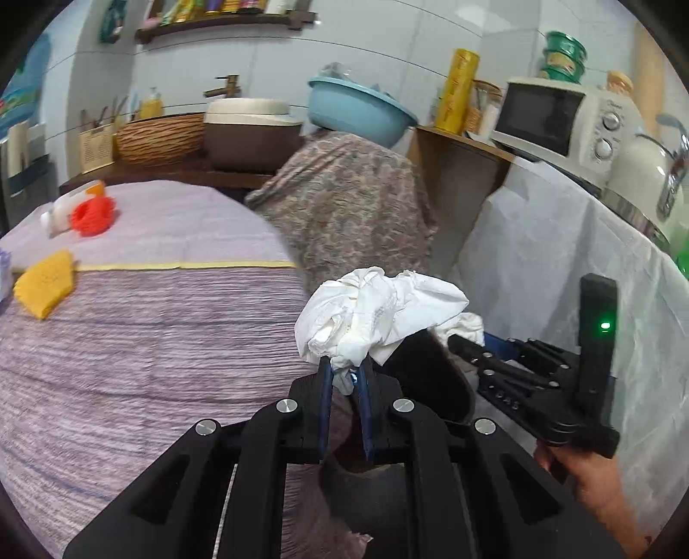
Estimate the true distance between the surface at (293, 266) and the surface at (508, 189). Reply in plain English. 470 millimetres
How far does the camera sit from the surface at (471, 184)? Reply in plain English. Its depth is about 869 millimetres.
Which is farther from the spot the photo was taken from, the surface at (302, 258) or the surface at (268, 119)? Reply in plain English. The surface at (302, 258), it's more distant.
Can you tell how far the surface at (159, 368) is from the camera? Reply in plain English. Roughly 163 millimetres.
Tell me the distance between the camera and the surface at (293, 266). Reply in plain English. 304 millimetres or so.
